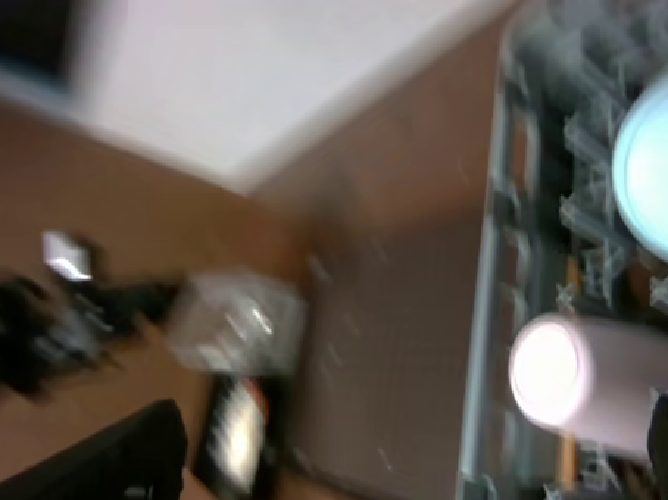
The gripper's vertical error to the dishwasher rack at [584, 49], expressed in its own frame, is 6.9cm up.
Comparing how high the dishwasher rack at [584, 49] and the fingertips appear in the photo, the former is higher.
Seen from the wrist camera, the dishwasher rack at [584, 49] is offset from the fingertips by 13.0cm to the right.
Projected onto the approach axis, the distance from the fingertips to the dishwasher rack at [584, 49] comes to 31.5cm.
